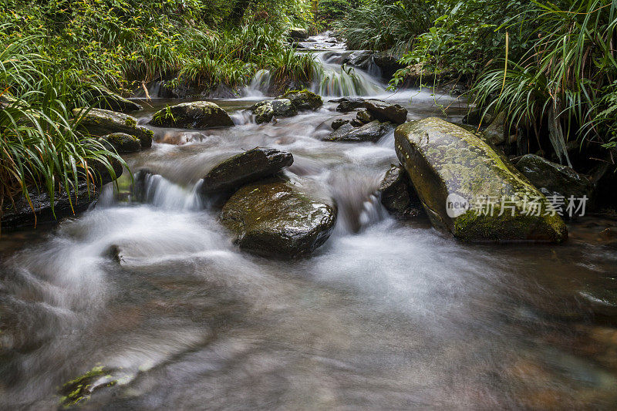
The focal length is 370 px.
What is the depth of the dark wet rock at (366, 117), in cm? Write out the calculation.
Edges: (357, 111), (370, 122)
Real size ≈ 25.3 cm
Size in pixels = sqrt((370 - 357)^2 + (122 - 111)^2) = 17 px
Depth = focal length * real size / size in pixels = 370 * 25.3 / 17 = 550.6 cm
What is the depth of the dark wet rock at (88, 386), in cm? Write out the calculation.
Edges: (60, 399), (115, 370)
Real size ≈ 26.6 cm
Size in pixels = sqrt((115 - 60)^2 + (399 - 370)^2) = 62 px
Depth = focal length * real size / size in pixels = 370 * 26.6 / 62 = 158.7 cm
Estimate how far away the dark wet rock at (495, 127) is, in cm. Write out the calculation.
Edges: (499, 112), (499, 144)
Real size ≈ 36.1 cm
Size in pixels = 144 - 112 = 32 px
Depth = focal length * real size / size in pixels = 370 * 36.1 / 32 = 417.4 cm
